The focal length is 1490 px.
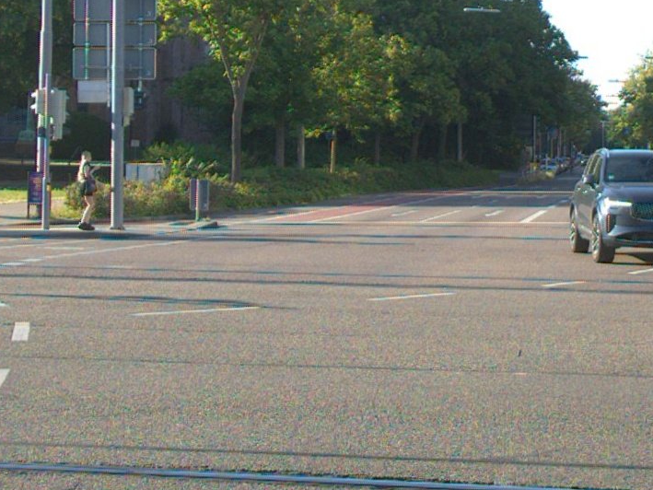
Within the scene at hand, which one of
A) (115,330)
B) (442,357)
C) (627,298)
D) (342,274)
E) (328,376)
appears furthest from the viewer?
(342,274)

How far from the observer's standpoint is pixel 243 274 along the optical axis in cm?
1971

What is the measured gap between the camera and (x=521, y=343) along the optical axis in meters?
12.0

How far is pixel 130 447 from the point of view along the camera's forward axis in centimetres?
794

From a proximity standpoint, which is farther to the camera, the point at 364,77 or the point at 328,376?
the point at 364,77

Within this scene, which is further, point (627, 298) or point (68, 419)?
point (627, 298)

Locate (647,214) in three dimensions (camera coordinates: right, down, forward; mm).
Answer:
(4968, -442, 22814)

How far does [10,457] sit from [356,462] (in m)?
1.76

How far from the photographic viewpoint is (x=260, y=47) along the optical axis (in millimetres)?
57601

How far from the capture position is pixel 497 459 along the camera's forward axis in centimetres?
763

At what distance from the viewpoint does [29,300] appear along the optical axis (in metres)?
15.5

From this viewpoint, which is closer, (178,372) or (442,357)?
(178,372)

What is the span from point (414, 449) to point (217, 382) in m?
2.46

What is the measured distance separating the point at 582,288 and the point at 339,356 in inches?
304

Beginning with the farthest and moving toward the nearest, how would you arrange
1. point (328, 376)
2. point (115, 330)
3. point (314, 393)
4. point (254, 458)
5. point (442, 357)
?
point (115, 330), point (442, 357), point (328, 376), point (314, 393), point (254, 458)

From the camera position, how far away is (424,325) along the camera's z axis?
1336 cm

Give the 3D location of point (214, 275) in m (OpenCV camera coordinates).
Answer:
(-1.47, 0.37, 19.63)

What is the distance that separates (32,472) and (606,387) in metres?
3.89

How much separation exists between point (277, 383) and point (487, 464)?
261 cm

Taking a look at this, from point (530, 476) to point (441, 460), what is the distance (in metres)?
0.51

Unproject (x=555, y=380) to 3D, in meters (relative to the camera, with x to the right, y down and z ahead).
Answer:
(1.51, 0.85, 9.81)

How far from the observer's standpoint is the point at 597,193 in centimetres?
2343

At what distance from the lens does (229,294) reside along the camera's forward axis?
16620mm
